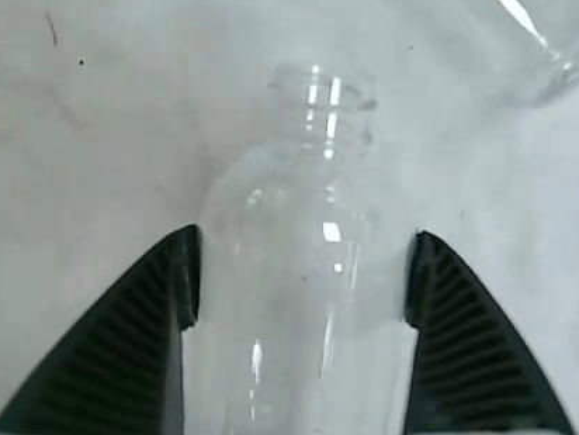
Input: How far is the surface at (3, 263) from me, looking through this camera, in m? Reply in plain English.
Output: It's 0.179 meters away.
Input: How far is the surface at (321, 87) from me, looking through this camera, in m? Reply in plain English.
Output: It's 0.162 meters away.
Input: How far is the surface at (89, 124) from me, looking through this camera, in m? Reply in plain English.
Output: It's 0.171 meters away.
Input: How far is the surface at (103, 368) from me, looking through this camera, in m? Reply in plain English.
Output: It's 0.094 meters away.
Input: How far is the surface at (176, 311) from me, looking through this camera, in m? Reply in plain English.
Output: It's 0.112 meters away.
